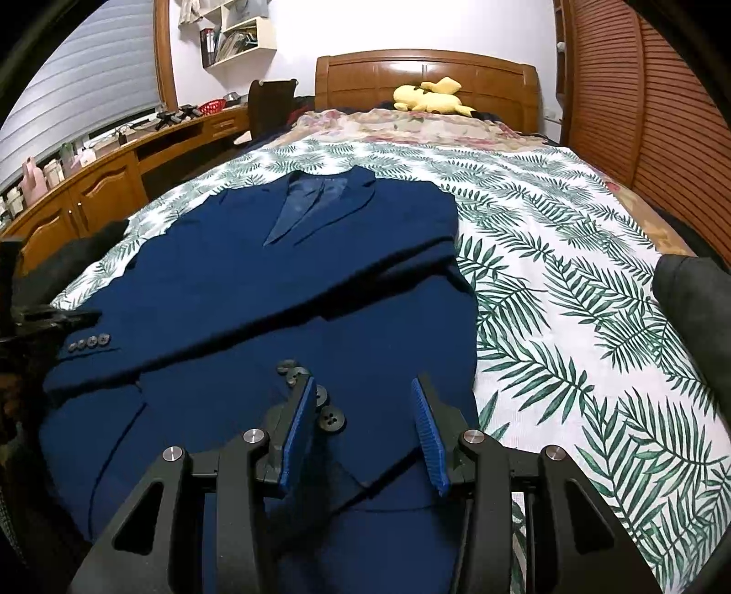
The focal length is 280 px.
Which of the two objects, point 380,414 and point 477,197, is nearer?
point 380,414

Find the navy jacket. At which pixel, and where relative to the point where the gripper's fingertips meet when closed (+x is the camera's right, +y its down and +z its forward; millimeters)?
(283,292), offset (-56, -46, 71)

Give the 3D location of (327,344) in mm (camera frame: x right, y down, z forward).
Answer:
(-19, 24, 171)

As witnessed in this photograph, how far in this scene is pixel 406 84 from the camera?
4.531ft

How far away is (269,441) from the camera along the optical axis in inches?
3.00

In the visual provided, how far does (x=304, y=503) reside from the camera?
9.7 centimetres

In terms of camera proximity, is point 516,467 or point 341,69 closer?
point 516,467

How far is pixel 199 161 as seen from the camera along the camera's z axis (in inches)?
48.68

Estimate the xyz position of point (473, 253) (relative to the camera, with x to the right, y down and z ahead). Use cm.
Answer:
(11.4, -5.3, 26.7)

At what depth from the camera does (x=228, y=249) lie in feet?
0.908

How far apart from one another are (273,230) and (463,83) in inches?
70.47

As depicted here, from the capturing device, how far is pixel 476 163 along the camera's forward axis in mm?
554

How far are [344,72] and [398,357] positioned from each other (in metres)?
2.018

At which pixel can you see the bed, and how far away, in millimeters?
(571, 283), 229 millimeters

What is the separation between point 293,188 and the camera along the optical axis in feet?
1.421

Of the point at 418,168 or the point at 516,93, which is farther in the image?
the point at 516,93

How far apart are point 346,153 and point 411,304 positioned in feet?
1.926

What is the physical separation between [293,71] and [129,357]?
2186 millimetres

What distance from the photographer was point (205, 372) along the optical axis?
152mm
